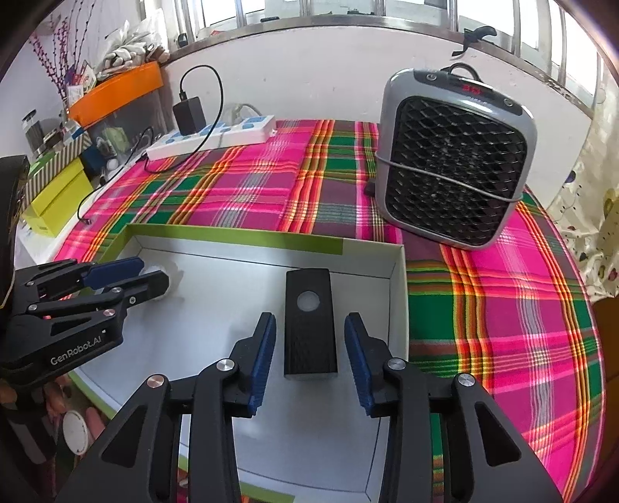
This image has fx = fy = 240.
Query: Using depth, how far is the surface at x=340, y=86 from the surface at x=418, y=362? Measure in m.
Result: 0.460
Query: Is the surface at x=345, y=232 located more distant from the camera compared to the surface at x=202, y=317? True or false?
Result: True.
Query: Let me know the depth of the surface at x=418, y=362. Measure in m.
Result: 0.124
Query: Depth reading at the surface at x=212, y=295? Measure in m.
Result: 0.163
